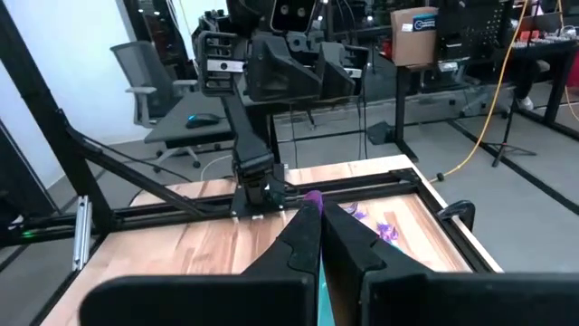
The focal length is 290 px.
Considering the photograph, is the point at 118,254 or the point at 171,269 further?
the point at 118,254

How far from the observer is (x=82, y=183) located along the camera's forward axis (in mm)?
620

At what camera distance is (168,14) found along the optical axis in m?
3.142

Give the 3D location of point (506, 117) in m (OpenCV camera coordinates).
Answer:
(2.094, -0.450, 2.866)

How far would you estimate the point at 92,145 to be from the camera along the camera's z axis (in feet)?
1.968

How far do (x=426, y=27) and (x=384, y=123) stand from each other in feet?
3.681

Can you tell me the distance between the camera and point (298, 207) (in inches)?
26.76

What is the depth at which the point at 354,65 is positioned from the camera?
12.87 inches

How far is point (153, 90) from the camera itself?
2.429 m

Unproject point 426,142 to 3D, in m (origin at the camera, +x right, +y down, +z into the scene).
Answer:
(1.220, -0.186, 2.700)

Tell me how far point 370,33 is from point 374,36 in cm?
6.7

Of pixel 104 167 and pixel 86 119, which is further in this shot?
pixel 86 119

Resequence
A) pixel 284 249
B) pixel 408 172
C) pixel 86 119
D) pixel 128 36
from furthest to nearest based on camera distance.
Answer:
1. pixel 128 36
2. pixel 86 119
3. pixel 408 172
4. pixel 284 249

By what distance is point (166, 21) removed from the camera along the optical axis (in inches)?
124.98

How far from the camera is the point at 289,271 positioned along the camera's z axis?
0.058 meters

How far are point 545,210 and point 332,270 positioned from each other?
2256 millimetres

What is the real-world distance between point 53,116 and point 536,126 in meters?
3.484
